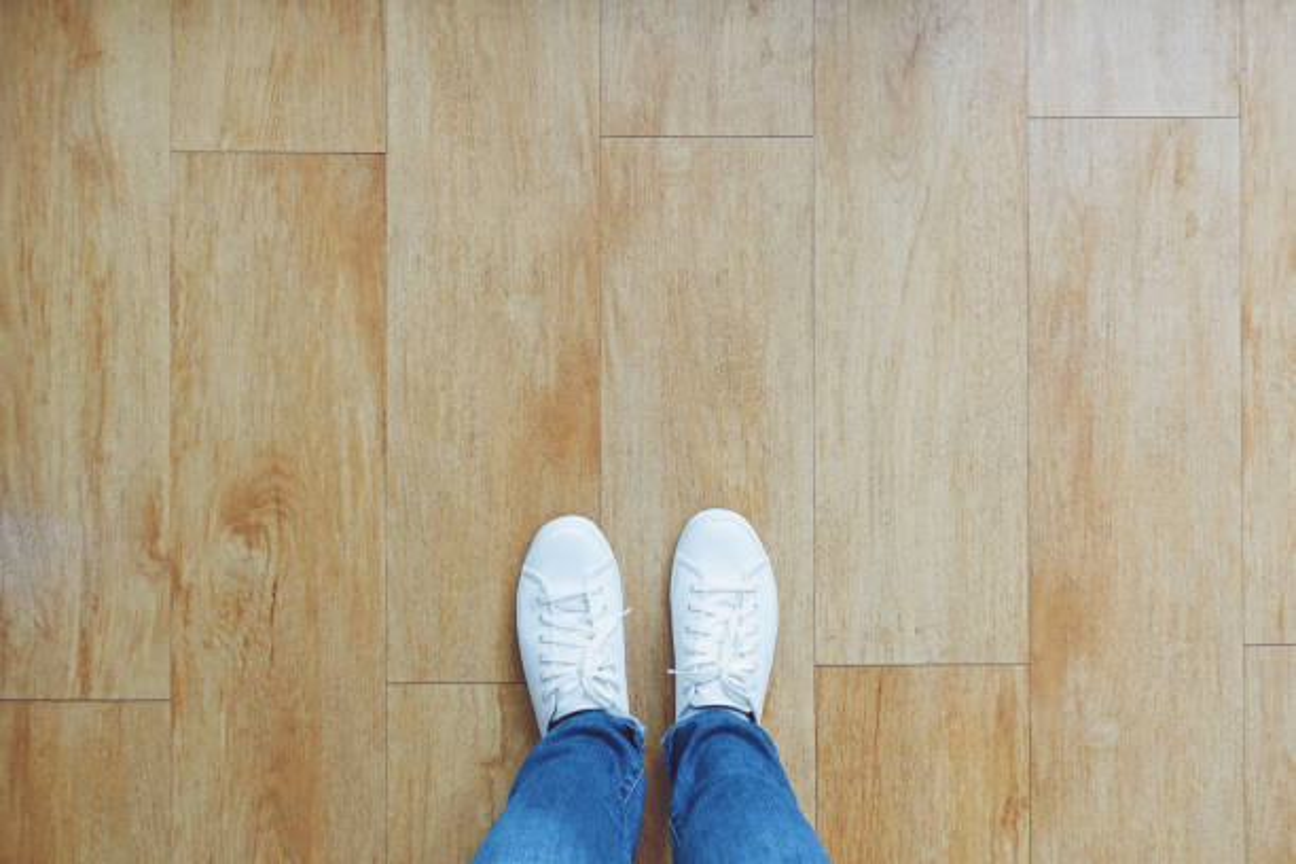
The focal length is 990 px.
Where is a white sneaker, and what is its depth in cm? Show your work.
Position in the image: (723, 615)
Edge pixels: (721, 511), (725, 706)
Span in pixels = √((725 − 721)² + (706 − 511)²) = 195 px
Actual span ≈ 19.0 cm
Distance = focal length × actual span / span in pixels = 990 × 19.0 / 195 = 96.5 cm
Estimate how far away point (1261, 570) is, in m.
0.98
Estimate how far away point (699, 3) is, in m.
0.96
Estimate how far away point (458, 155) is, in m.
0.97
